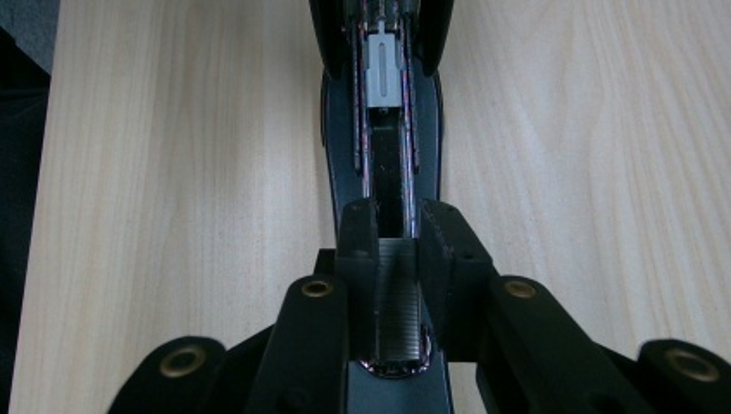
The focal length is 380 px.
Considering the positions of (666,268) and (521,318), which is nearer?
(521,318)

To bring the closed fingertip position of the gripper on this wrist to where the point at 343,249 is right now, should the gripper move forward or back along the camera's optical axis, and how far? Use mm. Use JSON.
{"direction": "back", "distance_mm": 35}

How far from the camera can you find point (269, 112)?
0.581 feet

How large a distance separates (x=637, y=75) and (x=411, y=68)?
0.392ft

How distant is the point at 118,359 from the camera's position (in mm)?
156

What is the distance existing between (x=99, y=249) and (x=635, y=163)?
0.795 ft

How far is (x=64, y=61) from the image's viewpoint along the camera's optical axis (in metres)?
0.187

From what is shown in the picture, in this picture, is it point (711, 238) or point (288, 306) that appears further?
point (711, 238)

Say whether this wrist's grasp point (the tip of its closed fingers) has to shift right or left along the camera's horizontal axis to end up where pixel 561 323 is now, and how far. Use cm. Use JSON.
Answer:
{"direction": "right", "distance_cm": 2.3}

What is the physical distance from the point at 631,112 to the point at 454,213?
0.444ft

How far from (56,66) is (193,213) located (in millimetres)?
109

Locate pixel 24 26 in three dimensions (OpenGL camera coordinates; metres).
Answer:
(-0.844, 0.447, -0.928)

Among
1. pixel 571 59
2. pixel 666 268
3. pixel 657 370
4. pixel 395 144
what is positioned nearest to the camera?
pixel 657 370

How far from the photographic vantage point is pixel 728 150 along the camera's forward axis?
6.51 inches

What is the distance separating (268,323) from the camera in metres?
0.156

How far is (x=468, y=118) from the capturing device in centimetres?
17.3

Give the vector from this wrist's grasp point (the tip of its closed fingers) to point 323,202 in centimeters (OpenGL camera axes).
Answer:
(-2.7, 0.8, -5.4)

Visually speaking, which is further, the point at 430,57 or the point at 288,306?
the point at 430,57

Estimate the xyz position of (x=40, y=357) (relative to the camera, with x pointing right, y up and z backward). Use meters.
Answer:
(-0.137, -0.064, -0.157)

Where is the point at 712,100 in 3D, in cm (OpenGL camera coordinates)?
(15.9, 4.8, -17.1)

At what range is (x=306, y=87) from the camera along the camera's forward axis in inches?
7.06

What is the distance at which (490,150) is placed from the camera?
0.169 metres

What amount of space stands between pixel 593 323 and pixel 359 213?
0.397 feet

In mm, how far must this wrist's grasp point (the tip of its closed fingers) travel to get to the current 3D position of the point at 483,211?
67

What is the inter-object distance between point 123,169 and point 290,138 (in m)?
0.080

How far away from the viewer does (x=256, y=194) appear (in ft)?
0.554

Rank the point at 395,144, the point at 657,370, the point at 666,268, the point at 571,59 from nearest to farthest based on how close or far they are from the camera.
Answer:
the point at 657,370, the point at 395,144, the point at 666,268, the point at 571,59
